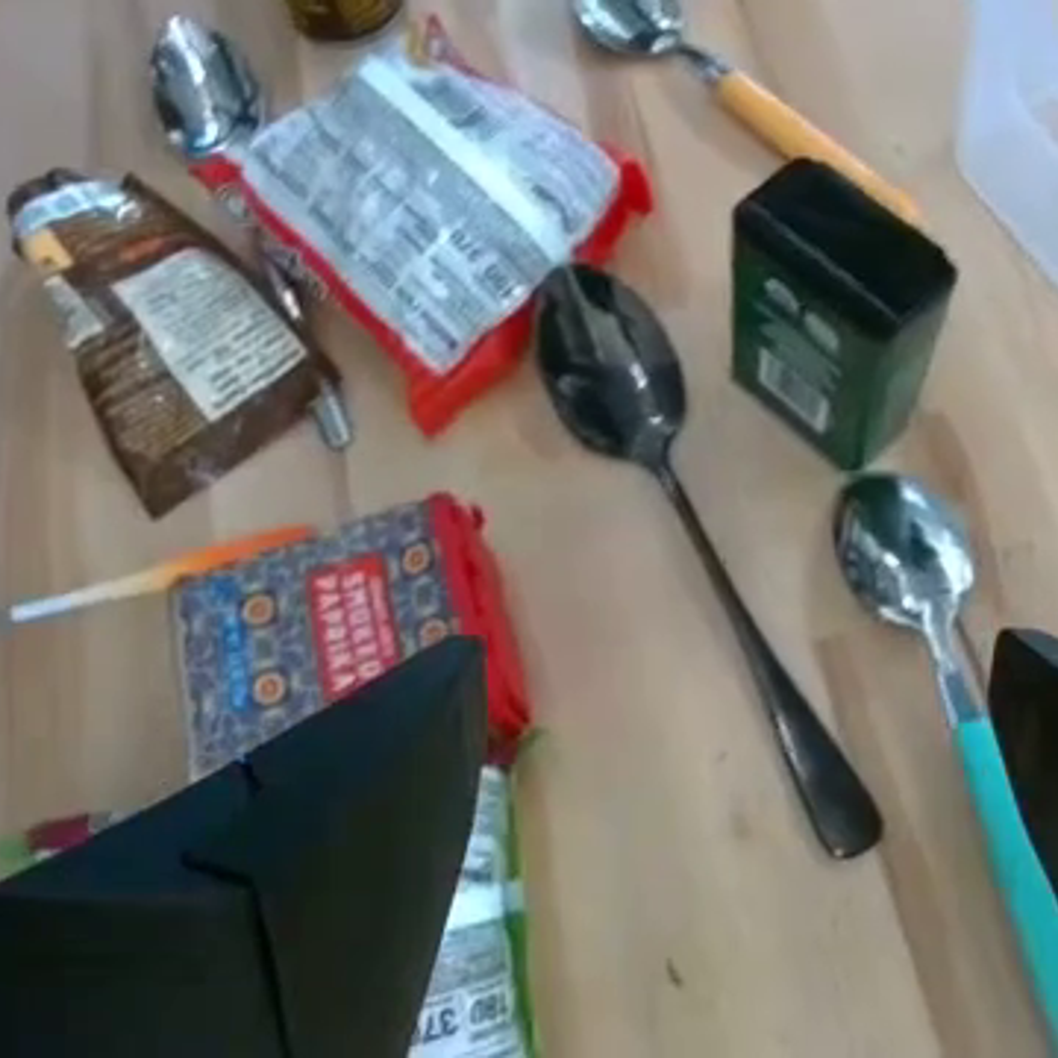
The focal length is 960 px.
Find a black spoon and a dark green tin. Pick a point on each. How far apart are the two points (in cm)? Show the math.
Black spoon: at (618, 371), depth ≈ 30.8 cm
Dark green tin: at (841, 280), depth ≈ 24.1 cm
Difference in the image plane ≈ 6.1 cm
Depth difference = 30.8 − 24.1 = 6.7 cm
Distance = √(difference in the image plane² + depth difference²) = √(6.1² + 6.7²) = 9.1 cm
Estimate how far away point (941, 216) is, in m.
0.351
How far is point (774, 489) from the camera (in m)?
0.310
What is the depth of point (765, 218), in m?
0.249
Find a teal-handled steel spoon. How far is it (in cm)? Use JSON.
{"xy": [927, 589], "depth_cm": 28.5}
